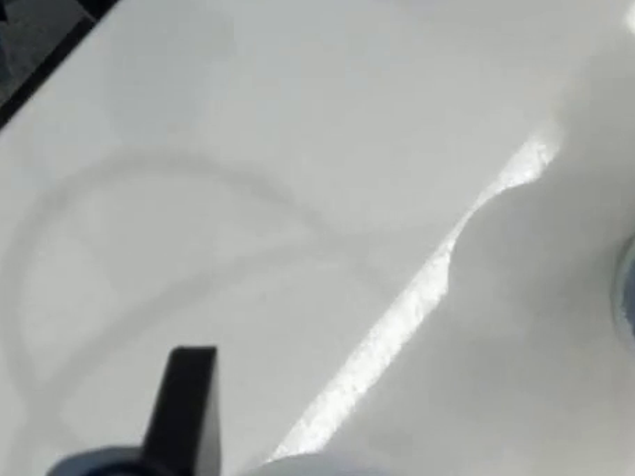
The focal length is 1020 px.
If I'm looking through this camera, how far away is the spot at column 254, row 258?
about 32.5 cm
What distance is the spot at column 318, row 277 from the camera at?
about 33.0 cm
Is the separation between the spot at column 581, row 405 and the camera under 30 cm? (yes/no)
no
